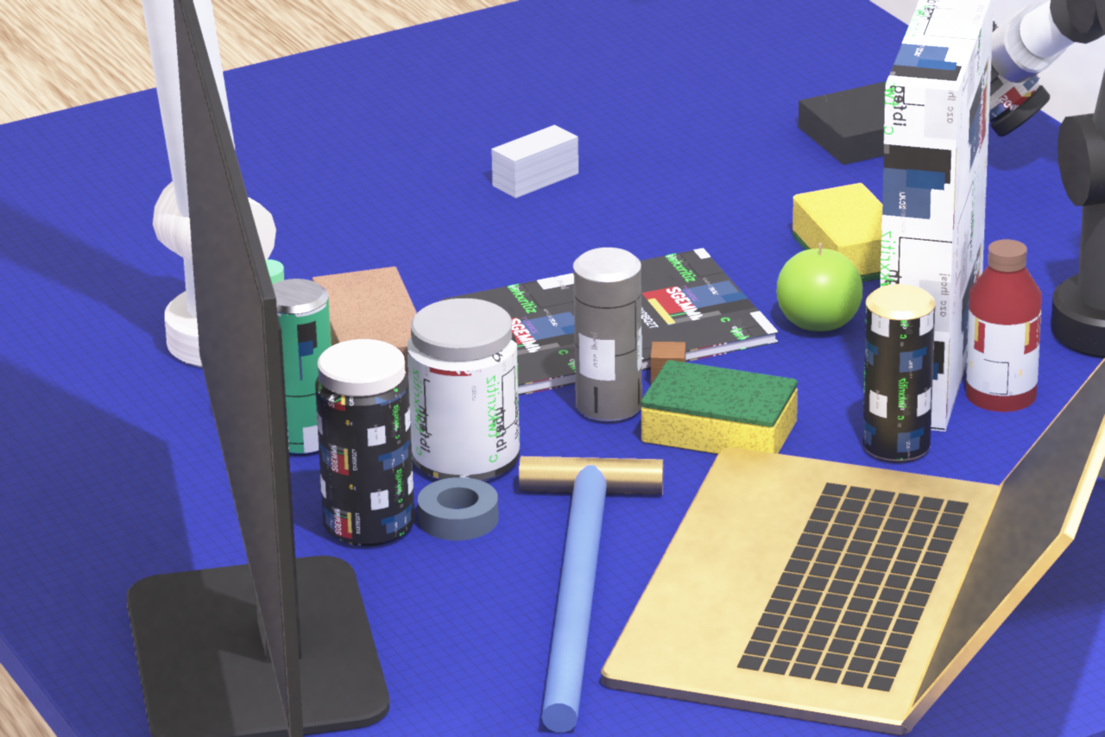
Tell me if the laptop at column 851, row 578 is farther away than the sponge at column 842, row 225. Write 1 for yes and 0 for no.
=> 0
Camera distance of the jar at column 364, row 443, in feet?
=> 9.3 ft.
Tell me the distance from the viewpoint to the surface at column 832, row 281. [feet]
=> The depth is 10.3 ft.
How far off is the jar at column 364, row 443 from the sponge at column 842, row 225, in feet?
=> About 1.9 ft.
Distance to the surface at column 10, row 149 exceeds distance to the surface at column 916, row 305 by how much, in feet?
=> About 1.9 ft.
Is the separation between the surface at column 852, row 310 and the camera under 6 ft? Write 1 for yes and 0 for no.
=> 0
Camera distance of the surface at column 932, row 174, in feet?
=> The camera is 9.5 ft from the surface at column 932, row 174.
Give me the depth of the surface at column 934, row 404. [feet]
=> 9.9 ft from the camera.
